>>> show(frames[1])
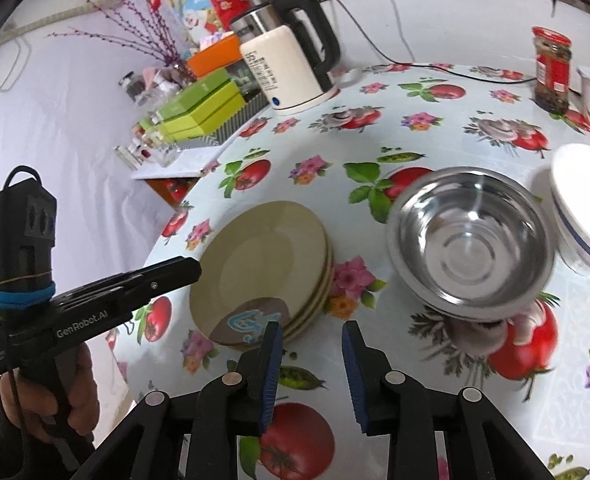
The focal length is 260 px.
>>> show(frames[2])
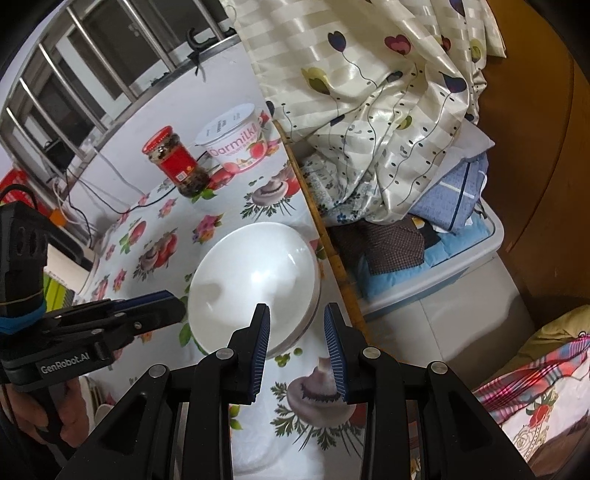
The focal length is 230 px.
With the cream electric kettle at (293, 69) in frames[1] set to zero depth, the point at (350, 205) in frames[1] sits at -5.4 inches.
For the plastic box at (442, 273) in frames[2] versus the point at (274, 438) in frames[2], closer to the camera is the point at (274, 438) in frames[2].
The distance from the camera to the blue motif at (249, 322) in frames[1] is 7.7 inches.
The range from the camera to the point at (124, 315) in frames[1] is 4.5 inches.
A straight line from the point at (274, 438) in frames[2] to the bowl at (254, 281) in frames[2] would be 5.5 inches long.
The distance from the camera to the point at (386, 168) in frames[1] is 10.6 inches.
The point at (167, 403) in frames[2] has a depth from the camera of 2.1 inches.
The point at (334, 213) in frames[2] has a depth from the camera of 19.5 inches.
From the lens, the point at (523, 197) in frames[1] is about 5.3 inches away.
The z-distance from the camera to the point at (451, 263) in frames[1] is 7.0 inches.
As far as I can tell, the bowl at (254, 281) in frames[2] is 7.3 inches from the camera.
